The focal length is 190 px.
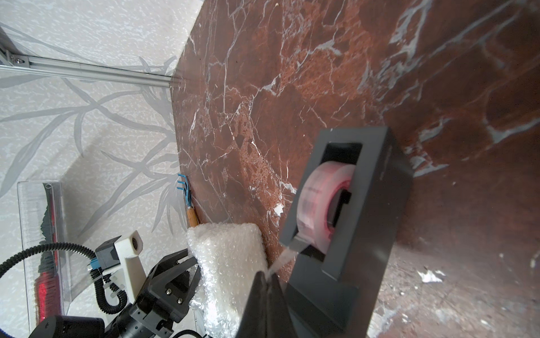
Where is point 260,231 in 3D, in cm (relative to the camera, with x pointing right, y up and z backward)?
(-1.5, -9.1, -29.6)

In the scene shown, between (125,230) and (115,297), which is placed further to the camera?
(125,230)

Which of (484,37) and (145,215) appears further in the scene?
(145,215)

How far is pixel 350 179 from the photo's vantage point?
10.4cm

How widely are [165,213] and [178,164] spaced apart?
0.180 metres

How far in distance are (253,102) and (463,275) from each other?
25.9 cm

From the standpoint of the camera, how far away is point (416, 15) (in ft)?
0.408

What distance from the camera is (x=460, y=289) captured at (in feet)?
0.400

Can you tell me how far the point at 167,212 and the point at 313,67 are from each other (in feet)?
2.376

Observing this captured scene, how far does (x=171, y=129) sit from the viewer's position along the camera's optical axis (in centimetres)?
72.7

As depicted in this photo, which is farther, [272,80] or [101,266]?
[101,266]

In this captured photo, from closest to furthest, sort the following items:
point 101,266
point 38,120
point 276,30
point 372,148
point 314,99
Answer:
point 372,148
point 314,99
point 276,30
point 101,266
point 38,120

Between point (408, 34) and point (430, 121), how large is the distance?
55 millimetres

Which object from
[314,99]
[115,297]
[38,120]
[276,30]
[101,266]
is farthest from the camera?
[38,120]

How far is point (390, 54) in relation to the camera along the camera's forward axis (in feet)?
0.451

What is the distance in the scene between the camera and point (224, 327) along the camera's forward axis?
9.12 inches

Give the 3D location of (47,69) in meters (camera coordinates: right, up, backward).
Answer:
(-0.632, 0.264, -0.519)

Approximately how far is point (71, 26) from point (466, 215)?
738 millimetres

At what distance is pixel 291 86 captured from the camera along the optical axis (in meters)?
0.214

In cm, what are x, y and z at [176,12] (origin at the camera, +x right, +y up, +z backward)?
(-21.8, 33.9, -43.7)

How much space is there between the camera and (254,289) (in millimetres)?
80

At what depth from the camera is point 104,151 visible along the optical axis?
60.8 centimetres

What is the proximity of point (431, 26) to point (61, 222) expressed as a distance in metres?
0.835
